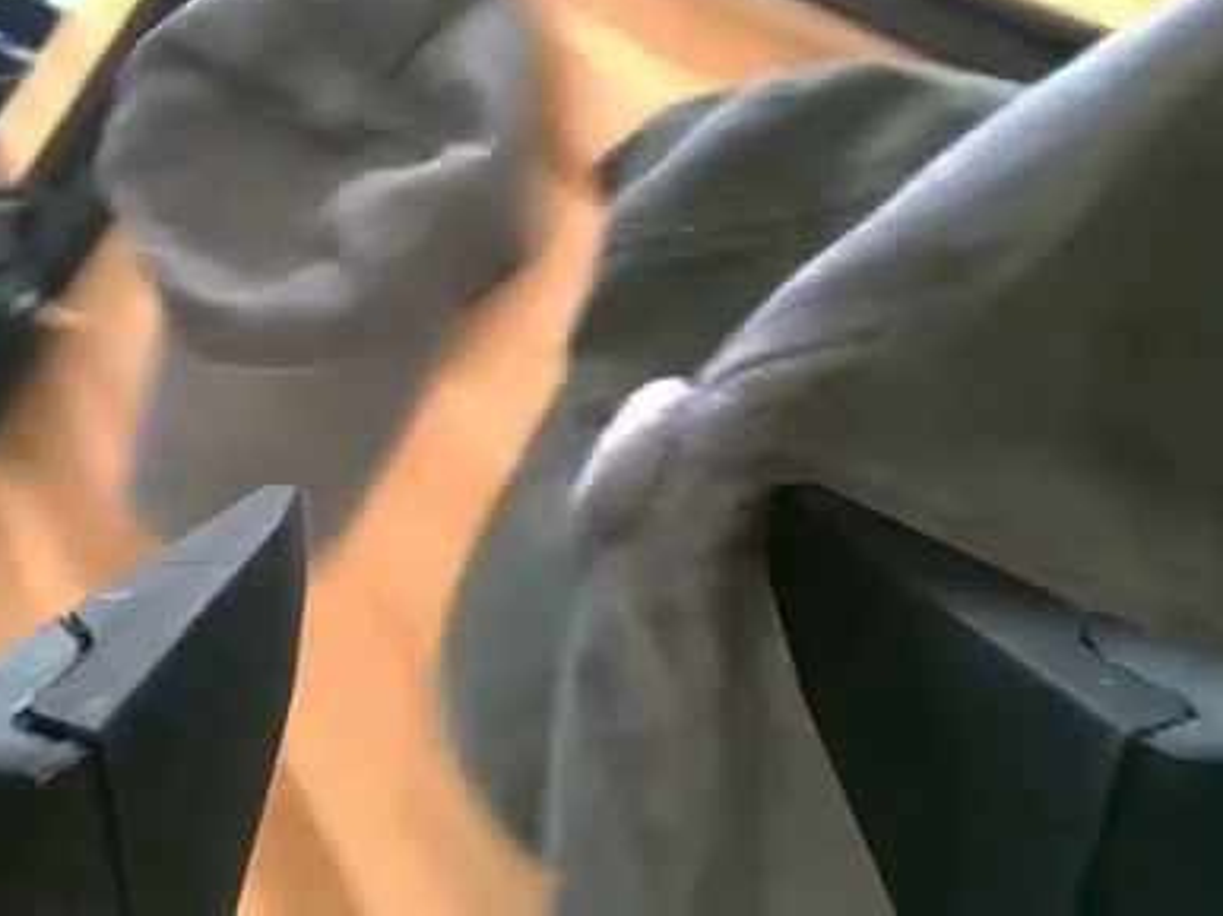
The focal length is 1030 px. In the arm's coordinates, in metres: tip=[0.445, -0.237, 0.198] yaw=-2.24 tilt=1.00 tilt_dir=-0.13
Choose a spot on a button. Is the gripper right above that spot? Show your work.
Button: pixel (647, 461)
Going straight down, the gripper lands at: (1017, 704)
Gap right in the picture ≈ 0.013 m, ignoring height (the point only appears left of the landing spot because of the viewpoint)
Gap up in the picture ≈ 0.003 m
Picture right, in the arm's axes = (cos(yaw), sin(yaw)) = (cos(-2.24), sin(-2.24)) = (-0.620, -0.784)
Picture up, in the arm's axes = (-sin(yaw), cos(yaw)) = (0.784, -0.620)
Move = gap right · picture right + gap up · picture up = 0.013 · (-0.620, -0.784) + 0.003 · (0.784, -0.620) = (-0.006, -0.012) m
New position = tip + move = (0.445, -0.237) + (-0.006, -0.012) = (0.439, -0.249) m
Distance to move = √((-0.006)² + (-0.012)²) = 0.013 m
Lined up (within 0.02 m)? 0.013 < 0.02, so yes
